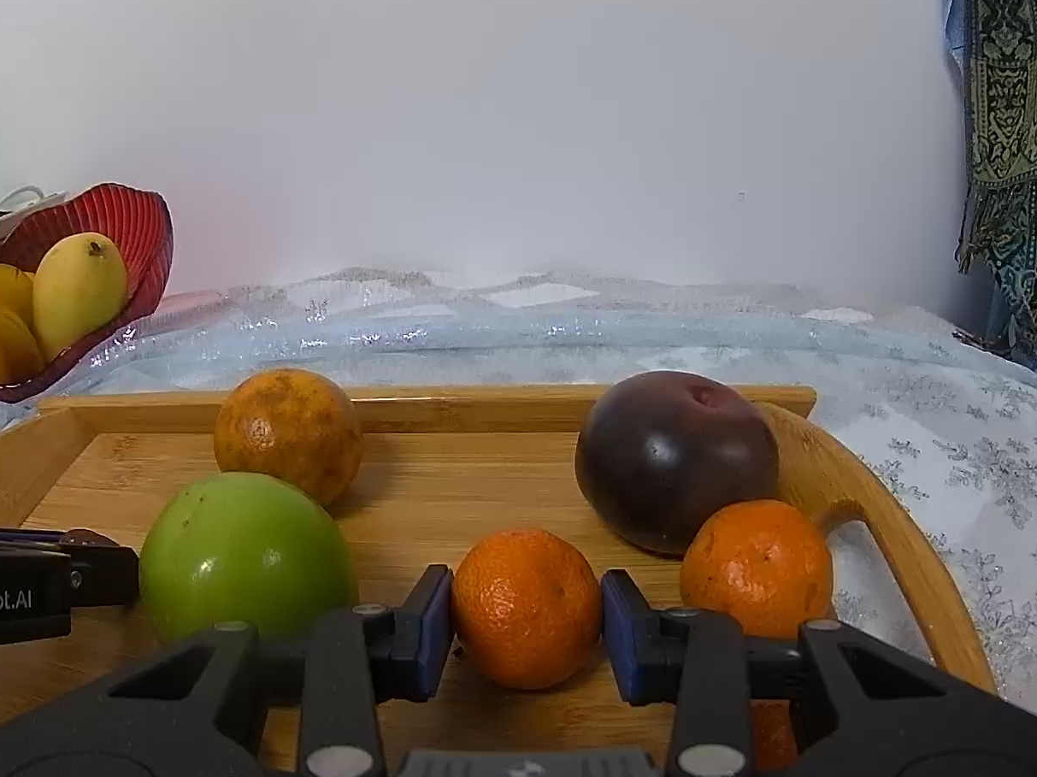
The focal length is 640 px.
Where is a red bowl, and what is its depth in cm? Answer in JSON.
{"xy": [148, 224], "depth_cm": 40.6}
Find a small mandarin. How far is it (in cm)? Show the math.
Location: (526, 606)
Endpoints: (526, 528), (526, 691)
Size in pixels = 691 − 528 = 163 px
True size ≈ 4.0 cm
Distance = focal length × true size / size in pixels = 640 × 4.0 / 163 = 15.7 cm
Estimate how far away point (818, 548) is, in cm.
14.8
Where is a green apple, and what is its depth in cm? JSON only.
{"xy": [246, 553], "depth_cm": 13.2}
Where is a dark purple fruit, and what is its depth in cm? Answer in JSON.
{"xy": [675, 459], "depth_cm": 17.9}
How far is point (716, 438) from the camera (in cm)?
17.9
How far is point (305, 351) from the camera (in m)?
0.35
